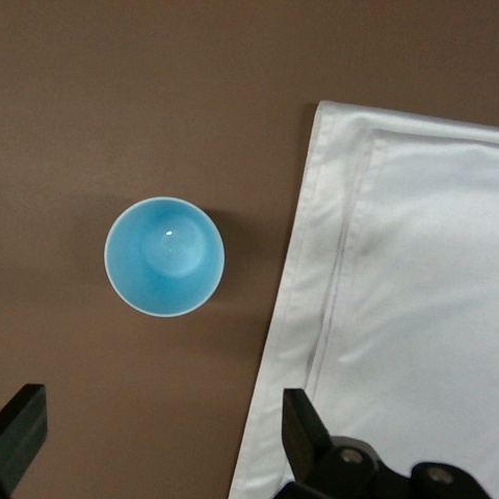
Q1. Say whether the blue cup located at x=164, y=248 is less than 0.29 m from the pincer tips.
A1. Yes.

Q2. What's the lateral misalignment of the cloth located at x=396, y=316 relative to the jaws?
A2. Right: 0.182 m.

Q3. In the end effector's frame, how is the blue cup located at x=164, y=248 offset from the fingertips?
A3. Left: 0.011 m, then up: 0.051 m, then forward: 0.179 m.

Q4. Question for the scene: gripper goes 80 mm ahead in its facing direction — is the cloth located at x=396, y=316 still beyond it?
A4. Yes.

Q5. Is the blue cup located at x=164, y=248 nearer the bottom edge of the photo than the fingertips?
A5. No.

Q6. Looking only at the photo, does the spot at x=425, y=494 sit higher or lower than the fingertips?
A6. Lower.

